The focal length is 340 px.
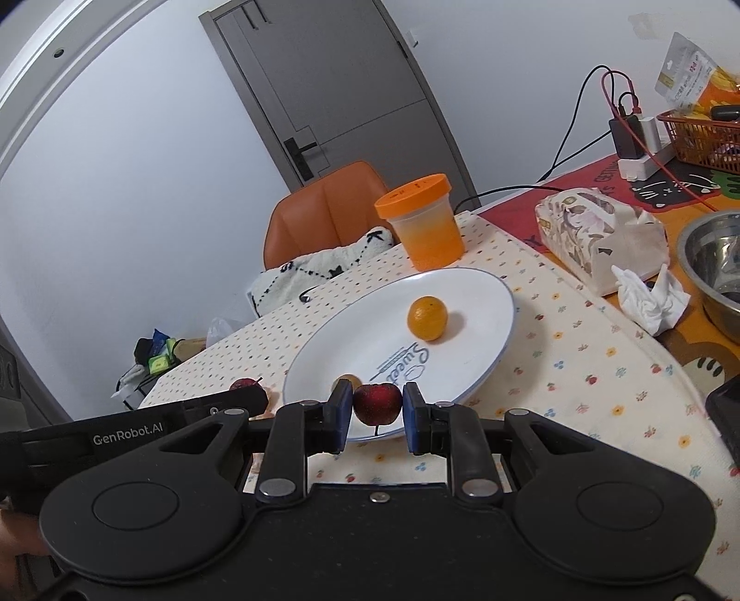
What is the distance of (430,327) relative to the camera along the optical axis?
29.6 cm

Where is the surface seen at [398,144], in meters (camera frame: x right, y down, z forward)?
(0.098, -0.841, 1.672)

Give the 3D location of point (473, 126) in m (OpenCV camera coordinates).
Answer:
(0.425, -0.815, 1.385)

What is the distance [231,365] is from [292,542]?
512 millimetres

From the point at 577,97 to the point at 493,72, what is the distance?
414 millimetres

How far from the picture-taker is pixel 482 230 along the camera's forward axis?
483mm

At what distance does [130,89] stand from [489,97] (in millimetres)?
1892

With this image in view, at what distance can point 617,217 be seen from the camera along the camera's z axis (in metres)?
0.229

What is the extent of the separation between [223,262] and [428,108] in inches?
55.00

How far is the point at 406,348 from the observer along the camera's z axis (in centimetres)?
32.1

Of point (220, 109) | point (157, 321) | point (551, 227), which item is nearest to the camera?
point (551, 227)

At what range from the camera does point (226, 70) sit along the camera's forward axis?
1.358m

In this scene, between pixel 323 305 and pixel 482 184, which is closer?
pixel 323 305

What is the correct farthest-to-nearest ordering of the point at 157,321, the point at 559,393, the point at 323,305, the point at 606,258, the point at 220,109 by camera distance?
1. the point at 157,321
2. the point at 220,109
3. the point at 323,305
4. the point at 606,258
5. the point at 559,393

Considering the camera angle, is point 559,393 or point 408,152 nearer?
point 559,393

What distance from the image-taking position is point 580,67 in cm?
60.0

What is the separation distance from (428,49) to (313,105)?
642mm

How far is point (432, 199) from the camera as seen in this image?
403mm

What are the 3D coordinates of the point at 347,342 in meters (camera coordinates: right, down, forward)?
(-0.034, 0.039, 0.355)

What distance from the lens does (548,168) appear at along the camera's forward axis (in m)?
1.028

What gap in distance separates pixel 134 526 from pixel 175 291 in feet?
6.871

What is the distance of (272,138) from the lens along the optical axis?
61.39 inches

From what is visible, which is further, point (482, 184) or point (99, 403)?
point (99, 403)
